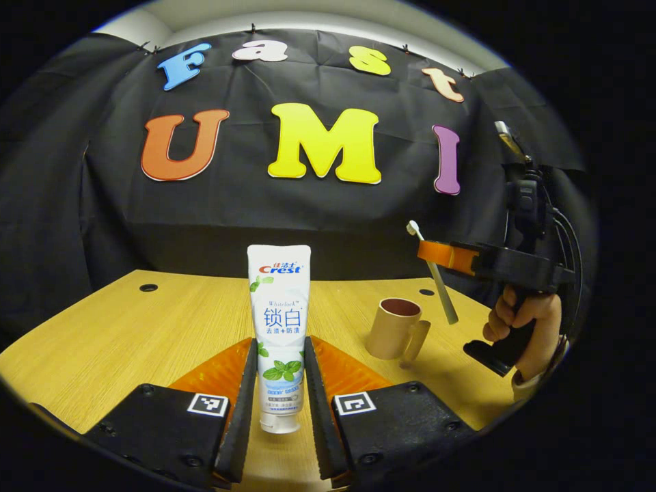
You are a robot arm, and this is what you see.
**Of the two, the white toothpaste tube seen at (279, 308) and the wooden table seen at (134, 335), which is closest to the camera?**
white toothpaste tube

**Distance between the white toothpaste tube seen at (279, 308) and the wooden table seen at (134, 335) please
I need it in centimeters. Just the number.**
32.9

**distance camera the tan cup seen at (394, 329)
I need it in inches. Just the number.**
11.4

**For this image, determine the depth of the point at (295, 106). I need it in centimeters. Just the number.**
53.3

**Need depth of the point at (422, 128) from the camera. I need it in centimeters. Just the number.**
64.3

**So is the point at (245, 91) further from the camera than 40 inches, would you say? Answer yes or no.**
No.

